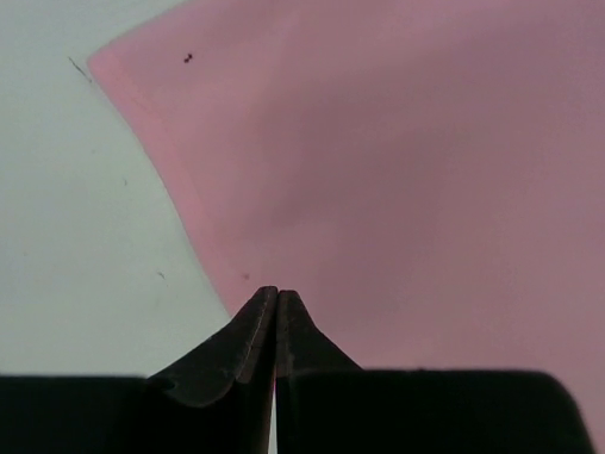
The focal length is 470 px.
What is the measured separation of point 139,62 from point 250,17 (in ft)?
0.200

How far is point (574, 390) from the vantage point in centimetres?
25.3

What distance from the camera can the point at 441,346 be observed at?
255 millimetres

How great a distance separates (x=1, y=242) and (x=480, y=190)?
267mm

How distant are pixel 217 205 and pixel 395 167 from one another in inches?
3.76

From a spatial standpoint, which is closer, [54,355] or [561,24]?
[561,24]

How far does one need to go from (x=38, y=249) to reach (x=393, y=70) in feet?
0.715

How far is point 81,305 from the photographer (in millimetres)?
268

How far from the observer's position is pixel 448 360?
25.6 centimetres

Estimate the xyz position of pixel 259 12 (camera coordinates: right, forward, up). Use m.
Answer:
(-0.021, 0.228, 0.104)

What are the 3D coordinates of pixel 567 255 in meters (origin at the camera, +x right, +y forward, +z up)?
(0.136, 0.238, -0.015)

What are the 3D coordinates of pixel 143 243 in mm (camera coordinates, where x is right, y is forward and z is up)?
(-89, 258, -9)

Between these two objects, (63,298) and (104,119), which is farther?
(63,298)

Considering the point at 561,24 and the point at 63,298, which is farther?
the point at 63,298

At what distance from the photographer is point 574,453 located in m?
0.031

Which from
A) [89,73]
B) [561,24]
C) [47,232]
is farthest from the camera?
[47,232]

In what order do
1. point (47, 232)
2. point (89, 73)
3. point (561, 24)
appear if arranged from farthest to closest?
point (47, 232)
point (89, 73)
point (561, 24)

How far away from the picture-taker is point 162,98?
0.788 feet

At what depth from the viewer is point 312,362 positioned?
0.280ft

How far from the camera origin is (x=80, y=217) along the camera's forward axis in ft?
0.844

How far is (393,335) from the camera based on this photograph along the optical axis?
0.256 m

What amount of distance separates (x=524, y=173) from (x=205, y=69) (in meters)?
0.168

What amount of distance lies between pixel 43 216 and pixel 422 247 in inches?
8.26
